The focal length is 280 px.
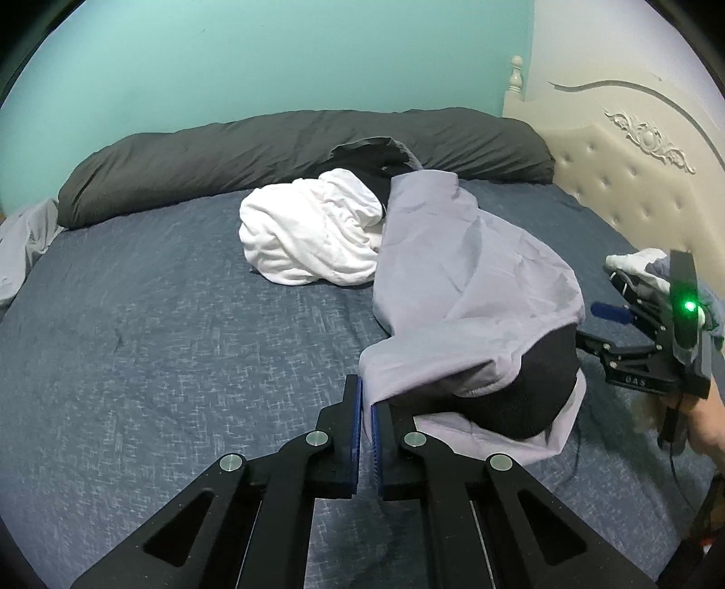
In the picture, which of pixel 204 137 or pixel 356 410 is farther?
pixel 204 137

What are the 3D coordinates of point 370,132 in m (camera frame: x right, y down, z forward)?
(0.027, -0.522, 0.704)

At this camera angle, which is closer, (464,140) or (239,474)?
(239,474)

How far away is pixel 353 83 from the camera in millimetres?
787

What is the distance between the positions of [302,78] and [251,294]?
0.90 meters

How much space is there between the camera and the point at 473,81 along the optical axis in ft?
2.63

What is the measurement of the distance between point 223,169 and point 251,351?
0.56m

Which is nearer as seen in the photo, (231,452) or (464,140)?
(231,452)

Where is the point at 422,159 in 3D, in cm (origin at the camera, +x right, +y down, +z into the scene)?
(17.6, -43.7, 71.4)

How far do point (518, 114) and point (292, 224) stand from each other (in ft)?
3.72

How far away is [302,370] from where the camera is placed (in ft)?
0.99

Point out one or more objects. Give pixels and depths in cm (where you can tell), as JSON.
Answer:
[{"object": "cream tufted headboard", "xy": [635, 181]}, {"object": "dark grey rolled duvet", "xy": [281, 145], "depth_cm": 63.7}, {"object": "crumpled white garment", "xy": [313, 231], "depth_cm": 39.0}]

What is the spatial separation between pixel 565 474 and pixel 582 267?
509 mm

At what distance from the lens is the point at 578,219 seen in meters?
0.69

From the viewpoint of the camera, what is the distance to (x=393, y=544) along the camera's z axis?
0.594 ft

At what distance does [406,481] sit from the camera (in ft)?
0.22

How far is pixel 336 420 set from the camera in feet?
0.31

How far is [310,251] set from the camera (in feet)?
1.29
